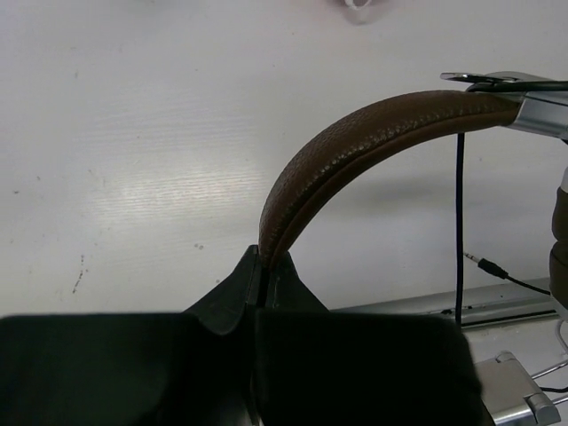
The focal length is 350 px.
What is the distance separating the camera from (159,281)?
1.161 feet

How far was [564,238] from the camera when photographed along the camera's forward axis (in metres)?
0.147

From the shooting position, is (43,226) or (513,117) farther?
(43,226)

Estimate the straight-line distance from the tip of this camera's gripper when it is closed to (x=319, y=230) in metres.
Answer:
0.216

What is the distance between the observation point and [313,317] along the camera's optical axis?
0.112 feet

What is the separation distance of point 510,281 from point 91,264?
0.441 m

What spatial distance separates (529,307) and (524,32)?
29.7 cm

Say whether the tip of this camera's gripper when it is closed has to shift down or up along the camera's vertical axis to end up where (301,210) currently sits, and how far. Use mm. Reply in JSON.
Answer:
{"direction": "up", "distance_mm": 18}

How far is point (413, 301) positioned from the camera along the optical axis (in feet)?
1.211

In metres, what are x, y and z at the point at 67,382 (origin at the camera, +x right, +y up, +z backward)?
(-0.019, -0.015, -0.030)

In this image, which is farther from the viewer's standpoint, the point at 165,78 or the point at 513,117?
the point at 165,78

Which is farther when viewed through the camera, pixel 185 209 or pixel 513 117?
pixel 185 209

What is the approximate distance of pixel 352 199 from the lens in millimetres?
363

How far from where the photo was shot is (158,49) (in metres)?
0.349

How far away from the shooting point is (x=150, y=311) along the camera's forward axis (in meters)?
0.354

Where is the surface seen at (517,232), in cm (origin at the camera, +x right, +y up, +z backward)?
(25.3, -1.8, -37.3)

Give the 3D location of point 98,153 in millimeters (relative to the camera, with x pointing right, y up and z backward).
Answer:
(-186, 63, -348)

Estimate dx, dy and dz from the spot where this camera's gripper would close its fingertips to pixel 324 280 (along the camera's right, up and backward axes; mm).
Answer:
(48, -51, -213)

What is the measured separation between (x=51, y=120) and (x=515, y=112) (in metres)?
0.392

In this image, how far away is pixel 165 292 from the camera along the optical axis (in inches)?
13.95

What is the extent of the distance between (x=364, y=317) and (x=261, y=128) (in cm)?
33.8

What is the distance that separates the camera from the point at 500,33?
368 millimetres

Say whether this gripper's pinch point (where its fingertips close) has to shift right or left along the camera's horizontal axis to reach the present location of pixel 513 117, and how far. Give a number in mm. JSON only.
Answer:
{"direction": "right", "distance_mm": 73}

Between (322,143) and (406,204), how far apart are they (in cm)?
28.0

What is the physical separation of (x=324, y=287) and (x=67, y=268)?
0.262m
